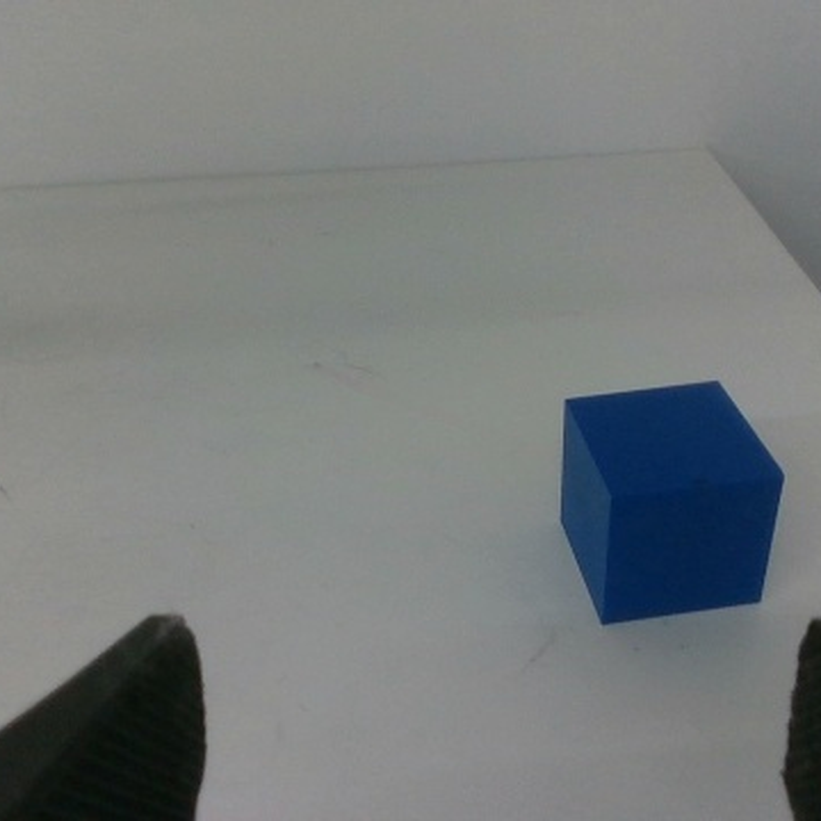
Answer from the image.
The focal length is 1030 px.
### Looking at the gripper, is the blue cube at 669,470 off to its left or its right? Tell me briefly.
Pretty sure it's right.

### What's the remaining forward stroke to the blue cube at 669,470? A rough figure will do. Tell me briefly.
About 7 inches.

